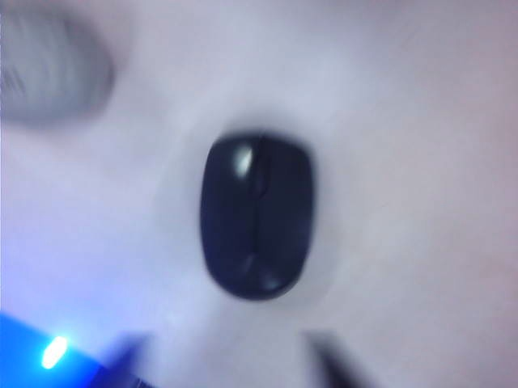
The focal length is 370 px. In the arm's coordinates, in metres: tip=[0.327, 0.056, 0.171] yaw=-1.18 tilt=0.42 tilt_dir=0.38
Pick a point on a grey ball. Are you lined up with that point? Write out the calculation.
Grey ball: at (57, 64)
Spot straight below the gripper: (249, 236)
Gap right in the image ≈ -0.087 m
Gap up in the image ≈ 0.085 m
Image right, in the arm's axes = (cos(yaw), sin(yaw)) = (cos(-1.18), sin(-1.18)) = (0.381, -0.925)
Image up, in the arm's axes = (-sin(yaw), cos(yaw)) = (0.925, 0.381)
Move = gap right * image right + gap up * image up = -0.087 * (0.381, -0.925) + 0.085 * (0.925, 0.381) = (0.045, 0.113) m
New position = tip + move = (0.327, 0.056) + (0.045, 0.113) = (0.372, 0.169) m
Length of the move = sqrt(0.045^2 + 0.113^2) = 0.122 m
Lined up (within 0.02 m)? 0.122 >= 0.02, so no
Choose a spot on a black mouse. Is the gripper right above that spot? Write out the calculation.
Black mouse: at (257, 191)
Spot straight below the gripper: (249, 236)
Gap right in the image ≈ 0.005 m
Gap up in the image ≈ 0.025 m
Image right, in the arm's axes = (cos(yaw), sin(yaw)) = (cos(-1.18), sin(-1.18)) = (0.381, -0.925)
Image up, in the arm's axes = (-sin(yaw), cos(yaw)) = (0.925, 0.381)
Move = gap right * image right + gap up * image up = 0.005 * (0.381, -0.925) + 0.025 * (0.925, 0.381) = (0.025, 0.005) m
New position = tip + move = (0.327, 0.056) + (0.025, 0.005) = (0.352, 0.061) m
Length of the move = sqrt(0.025^2 + 0.005^2) = 0.025 m
Lined up (within 0.02 m)? 0.025 >= 0.02, so no
